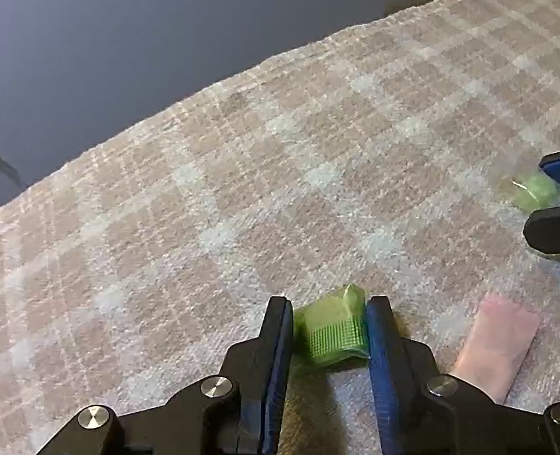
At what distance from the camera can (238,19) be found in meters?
0.578

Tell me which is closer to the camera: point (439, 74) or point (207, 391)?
point (207, 391)

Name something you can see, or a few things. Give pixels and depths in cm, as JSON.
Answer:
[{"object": "green wrapped snack", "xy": [329, 335], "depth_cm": 11.5}, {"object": "candy", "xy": [532, 190], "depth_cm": 13.9}, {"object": "pink wrapped snack", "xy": [496, 350], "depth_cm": 10.8}, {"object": "checked cloth", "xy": [270, 161], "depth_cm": 17.2}]

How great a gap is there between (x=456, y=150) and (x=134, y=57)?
525 millimetres

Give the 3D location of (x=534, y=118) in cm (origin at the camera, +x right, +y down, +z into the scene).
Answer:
(12.2, -5.2, 16.4)

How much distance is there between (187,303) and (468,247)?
0.102 metres

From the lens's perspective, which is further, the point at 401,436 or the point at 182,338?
the point at 182,338

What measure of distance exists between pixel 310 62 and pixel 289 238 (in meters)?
0.113

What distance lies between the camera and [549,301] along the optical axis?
0.117 metres

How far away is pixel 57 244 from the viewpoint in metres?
0.166

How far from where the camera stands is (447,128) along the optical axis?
167 mm

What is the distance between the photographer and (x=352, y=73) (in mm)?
198

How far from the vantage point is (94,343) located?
137 mm

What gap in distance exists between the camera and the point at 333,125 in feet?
0.587

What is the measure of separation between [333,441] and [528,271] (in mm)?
88

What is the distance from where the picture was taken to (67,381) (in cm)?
13.0

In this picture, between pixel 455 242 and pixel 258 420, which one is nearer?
pixel 258 420

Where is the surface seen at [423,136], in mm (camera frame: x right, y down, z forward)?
(62, -40, 167)
